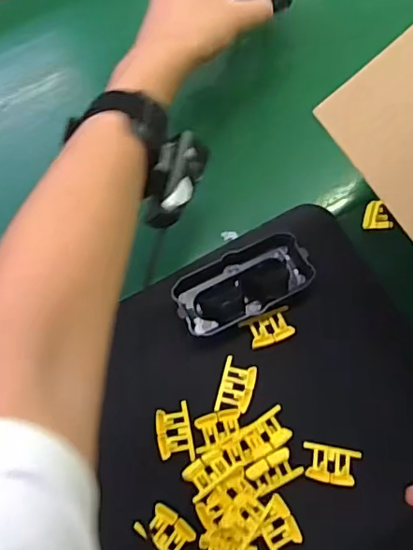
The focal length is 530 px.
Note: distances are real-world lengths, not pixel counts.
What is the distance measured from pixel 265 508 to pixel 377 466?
0.375ft

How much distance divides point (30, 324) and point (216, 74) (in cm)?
39.3

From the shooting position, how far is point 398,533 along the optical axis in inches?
16.62

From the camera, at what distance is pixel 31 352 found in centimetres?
25.6

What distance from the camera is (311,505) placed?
0.45 meters

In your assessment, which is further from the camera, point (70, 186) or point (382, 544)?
point (382, 544)

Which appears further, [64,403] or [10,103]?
[10,103]

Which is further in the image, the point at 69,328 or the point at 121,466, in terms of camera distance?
the point at 121,466

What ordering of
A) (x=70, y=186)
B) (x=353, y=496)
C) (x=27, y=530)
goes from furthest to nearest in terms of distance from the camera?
(x=353, y=496), (x=70, y=186), (x=27, y=530)

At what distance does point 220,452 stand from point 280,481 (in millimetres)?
51

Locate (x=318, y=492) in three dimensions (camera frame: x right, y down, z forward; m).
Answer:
(0.096, 0.187, 0.448)

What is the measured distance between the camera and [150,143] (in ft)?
1.15

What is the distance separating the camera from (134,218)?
333 millimetres

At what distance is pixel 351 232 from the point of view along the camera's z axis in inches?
18.80

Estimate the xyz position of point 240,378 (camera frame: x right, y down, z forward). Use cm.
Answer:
(2.7, 8.2, 41.7)

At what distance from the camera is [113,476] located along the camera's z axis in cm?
39.4

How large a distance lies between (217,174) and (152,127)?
19.1 centimetres

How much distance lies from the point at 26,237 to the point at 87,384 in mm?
84

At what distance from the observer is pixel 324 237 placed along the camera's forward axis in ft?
1.49

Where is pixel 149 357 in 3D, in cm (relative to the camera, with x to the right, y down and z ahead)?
(-4.5, 6.6, 41.7)

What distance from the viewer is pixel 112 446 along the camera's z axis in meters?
0.40

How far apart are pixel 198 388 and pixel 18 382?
19.4cm

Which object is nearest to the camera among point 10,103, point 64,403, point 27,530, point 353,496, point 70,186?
point 27,530
